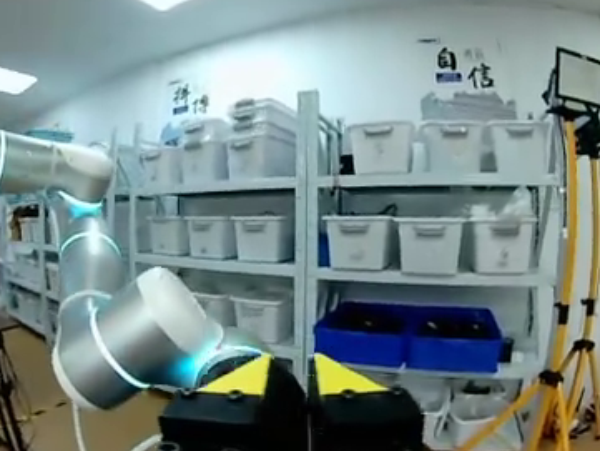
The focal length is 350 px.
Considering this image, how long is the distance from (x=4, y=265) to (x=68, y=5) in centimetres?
309.2

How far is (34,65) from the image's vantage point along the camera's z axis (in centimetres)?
241.1

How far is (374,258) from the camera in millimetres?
1483

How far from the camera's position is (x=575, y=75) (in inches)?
36.90

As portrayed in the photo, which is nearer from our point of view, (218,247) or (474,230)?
(474,230)

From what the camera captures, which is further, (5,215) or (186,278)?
(5,215)

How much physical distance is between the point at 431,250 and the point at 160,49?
8.799ft

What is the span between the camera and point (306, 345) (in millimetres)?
1618

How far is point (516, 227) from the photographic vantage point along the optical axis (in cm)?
121.3

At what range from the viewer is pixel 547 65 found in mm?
1616

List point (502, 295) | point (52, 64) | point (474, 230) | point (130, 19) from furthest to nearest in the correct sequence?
point (52, 64)
point (130, 19)
point (502, 295)
point (474, 230)

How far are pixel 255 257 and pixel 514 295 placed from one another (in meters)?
1.475

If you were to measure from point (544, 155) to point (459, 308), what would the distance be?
97.2cm

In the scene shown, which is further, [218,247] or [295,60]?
[295,60]

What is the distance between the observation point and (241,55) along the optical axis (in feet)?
7.905

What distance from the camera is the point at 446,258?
4.355 feet

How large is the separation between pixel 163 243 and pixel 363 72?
164.6cm

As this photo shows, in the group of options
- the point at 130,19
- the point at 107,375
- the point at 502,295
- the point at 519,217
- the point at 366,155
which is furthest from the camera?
the point at 130,19

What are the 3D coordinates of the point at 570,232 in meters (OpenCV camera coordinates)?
(1.067, 0.022, 1.078)

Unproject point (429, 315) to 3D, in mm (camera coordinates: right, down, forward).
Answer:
(708, 486, 1778)

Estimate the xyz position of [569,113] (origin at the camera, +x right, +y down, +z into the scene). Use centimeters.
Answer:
(106.5, -44.3, 103.2)

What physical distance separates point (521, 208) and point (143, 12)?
2.606 meters

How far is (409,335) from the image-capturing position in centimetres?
137.9
